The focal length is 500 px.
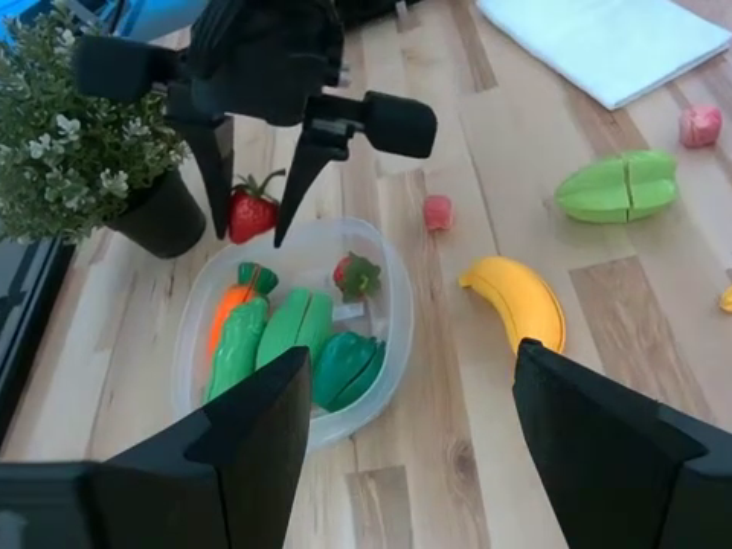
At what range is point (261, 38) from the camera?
22.4 cm

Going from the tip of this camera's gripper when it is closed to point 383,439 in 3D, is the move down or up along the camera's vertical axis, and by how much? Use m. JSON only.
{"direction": "down", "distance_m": 0.088}

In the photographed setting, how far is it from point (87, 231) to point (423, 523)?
1.069ft

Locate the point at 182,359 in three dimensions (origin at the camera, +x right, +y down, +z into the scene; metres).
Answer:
(-0.133, 0.061, 0.356)

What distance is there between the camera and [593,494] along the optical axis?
0.246 feet

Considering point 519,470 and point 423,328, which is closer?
point 519,470

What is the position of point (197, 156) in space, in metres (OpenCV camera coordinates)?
(-0.094, -0.066, 0.273)

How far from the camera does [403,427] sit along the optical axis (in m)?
0.323

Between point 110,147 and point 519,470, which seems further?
point 110,147

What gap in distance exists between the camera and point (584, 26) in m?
0.483

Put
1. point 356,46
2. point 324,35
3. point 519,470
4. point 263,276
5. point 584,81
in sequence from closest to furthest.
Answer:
1. point 324,35
2. point 519,470
3. point 263,276
4. point 584,81
5. point 356,46

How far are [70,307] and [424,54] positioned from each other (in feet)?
1.531

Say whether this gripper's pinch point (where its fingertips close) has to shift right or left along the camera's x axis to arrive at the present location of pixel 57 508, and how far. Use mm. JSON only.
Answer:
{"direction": "left", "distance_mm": 32}

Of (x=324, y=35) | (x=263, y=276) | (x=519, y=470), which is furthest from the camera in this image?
(x=263, y=276)

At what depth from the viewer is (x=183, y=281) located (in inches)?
18.52

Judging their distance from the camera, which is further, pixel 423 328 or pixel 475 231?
pixel 475 231

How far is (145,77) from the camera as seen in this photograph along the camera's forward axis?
247 mm

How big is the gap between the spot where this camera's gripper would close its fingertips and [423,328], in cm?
25.3

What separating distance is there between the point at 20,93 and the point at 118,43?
147 millimetres

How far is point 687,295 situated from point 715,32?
10.26 inches

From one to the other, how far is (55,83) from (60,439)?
0.283 meters

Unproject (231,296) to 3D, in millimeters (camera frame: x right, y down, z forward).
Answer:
(-103, 17, 375)

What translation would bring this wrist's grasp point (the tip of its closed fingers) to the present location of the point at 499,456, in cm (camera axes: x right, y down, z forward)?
(7.0, 8.9, 18.5)

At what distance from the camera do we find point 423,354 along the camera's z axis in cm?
34.8

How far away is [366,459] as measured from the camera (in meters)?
0.319

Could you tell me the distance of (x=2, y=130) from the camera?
34.7cm
